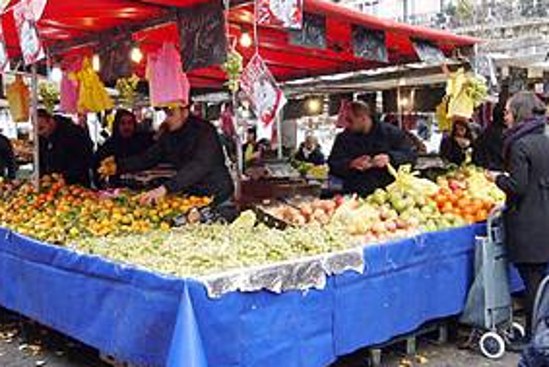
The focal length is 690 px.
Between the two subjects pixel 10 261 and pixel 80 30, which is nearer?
pixel 10 261

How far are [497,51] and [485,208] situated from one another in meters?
3.62

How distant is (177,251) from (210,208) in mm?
1762

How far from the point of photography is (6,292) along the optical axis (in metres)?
5.99

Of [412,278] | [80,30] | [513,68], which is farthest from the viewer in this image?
[513,68]

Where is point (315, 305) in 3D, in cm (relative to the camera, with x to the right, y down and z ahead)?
(27, 82, 458)

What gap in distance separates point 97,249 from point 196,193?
194 centimetres

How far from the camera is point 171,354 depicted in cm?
389

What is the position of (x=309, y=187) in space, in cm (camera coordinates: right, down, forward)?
(50, 6, 991)

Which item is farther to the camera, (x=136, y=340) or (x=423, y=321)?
(x=423, y=321)

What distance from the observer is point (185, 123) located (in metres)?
6.99

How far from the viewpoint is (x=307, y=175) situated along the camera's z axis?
1240 cm

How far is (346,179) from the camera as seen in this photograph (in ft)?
25.5

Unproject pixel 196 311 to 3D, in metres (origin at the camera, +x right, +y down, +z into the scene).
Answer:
(-0.45, 0.75, 3.96)

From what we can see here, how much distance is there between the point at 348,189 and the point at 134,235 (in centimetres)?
306

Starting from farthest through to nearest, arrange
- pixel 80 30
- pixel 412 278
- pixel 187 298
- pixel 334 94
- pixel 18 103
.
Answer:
1. pixel 334 94
2. pixel 18 103
3. pixel 80 30
4. pixel 412 278
5. pixel 187 298

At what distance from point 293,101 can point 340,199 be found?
29.3ft

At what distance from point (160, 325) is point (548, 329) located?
2.21m

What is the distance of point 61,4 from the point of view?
569cm

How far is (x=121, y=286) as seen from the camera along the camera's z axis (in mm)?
4458

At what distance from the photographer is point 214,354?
406 cm

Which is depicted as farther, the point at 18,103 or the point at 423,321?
the point at 18,103

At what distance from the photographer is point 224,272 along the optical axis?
4111 millimetres
